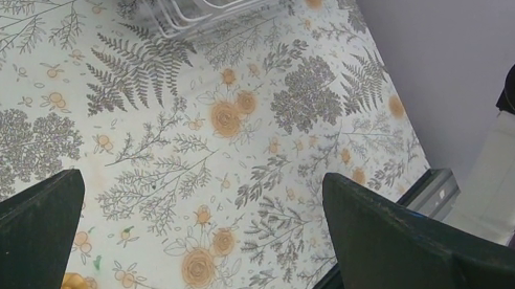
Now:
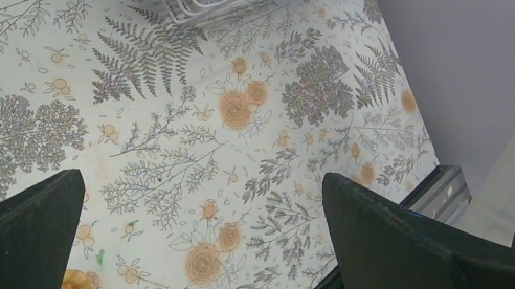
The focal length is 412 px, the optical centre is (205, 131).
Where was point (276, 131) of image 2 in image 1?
[266, 138]
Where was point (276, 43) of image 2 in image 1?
[264, 54]
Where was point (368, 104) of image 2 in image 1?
[357, 110]
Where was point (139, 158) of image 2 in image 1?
[133, 167]
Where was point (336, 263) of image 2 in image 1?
[331, 266]
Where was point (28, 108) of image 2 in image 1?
[26, 121]
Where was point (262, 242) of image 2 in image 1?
[256, 246]
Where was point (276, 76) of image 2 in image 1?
[265, 86]
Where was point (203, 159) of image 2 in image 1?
[196, 167]
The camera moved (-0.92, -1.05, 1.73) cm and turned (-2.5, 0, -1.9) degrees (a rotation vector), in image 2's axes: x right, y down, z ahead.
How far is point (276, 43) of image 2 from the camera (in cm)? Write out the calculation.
In image 1: (264, 54)
Lens distortion: small
With the camera's turn undone = (264, 54) rotated by (2.5, 0, 1.9) degrees = (267, 37)
Disparity in x = 267 - 276 = -9 px, too small to triangulate
Depth ≈ 52.8 cm
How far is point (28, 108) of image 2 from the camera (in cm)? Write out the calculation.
In image 1: (26, 121)
Lens distortion: small
With the camera's turn undone = (26, 121) rotated by (2.5, 0, 1.9) degrees = (26, 97)
Disparity in y = 97 - 108 = -11 px
Pixels from centre = 97 - 131 = -34 px
Depth = (focal length * move down - pixels from centre * move ahead) / disparity = (412 * (-1.05) - (-34) * 1.73) / (-11) = (-432.6 - (-58.82)) / (-11) = -373.78 / (-11) = 34.0 cm
